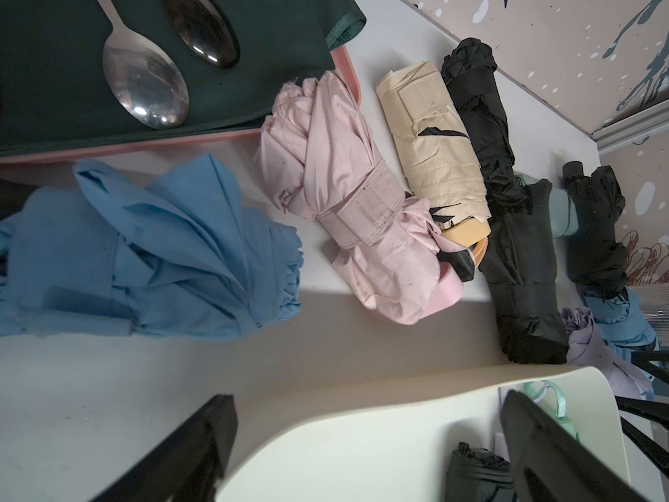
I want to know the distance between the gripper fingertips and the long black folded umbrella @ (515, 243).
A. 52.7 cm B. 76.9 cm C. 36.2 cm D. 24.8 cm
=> D. 24.8 cm
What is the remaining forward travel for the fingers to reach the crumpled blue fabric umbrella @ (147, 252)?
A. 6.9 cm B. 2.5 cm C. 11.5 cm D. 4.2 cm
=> D. 4.2 cm
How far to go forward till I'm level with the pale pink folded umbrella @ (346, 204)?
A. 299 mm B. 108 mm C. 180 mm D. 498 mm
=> B. 108 mm
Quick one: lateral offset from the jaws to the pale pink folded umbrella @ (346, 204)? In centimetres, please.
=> left 1.5 cm
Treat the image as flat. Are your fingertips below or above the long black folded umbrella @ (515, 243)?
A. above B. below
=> B. below
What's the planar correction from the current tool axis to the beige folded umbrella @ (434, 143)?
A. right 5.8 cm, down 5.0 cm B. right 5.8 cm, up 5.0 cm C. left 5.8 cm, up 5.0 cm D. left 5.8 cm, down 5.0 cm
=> B. right 5.8 cm, up 5.0 cm
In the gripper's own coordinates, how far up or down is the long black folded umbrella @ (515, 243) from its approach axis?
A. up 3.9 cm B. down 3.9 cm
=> B. down 3.9 cm
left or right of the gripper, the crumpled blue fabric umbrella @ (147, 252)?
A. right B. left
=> B. left
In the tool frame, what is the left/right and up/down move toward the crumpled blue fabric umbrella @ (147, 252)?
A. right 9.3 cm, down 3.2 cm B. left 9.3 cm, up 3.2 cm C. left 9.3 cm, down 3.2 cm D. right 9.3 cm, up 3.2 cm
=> B. left 9.3 cm, up 3.2 cm
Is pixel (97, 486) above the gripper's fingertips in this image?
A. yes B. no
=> B. no
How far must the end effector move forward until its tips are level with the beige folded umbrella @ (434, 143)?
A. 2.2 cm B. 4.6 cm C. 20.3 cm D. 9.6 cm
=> C. 20.3 cm
